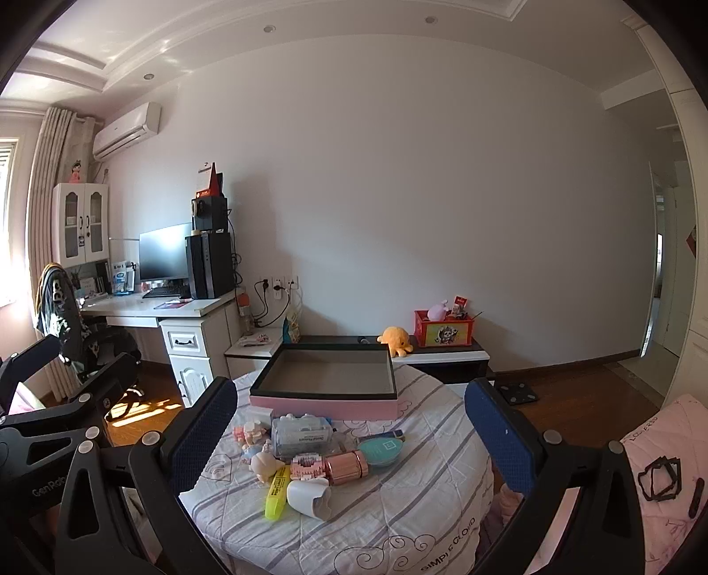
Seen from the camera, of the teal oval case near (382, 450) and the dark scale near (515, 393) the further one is the dark scale.
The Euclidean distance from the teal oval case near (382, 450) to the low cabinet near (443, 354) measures 1.2 m.
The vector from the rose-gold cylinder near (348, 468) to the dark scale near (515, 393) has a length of 1.7 m.
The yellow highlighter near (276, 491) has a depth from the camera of 0.3 m.
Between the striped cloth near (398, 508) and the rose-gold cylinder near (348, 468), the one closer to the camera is the striped cloth.
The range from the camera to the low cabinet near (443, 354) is 1.4 m.
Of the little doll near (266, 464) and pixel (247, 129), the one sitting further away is pixel (247, 129).
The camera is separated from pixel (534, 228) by 1.5 m.
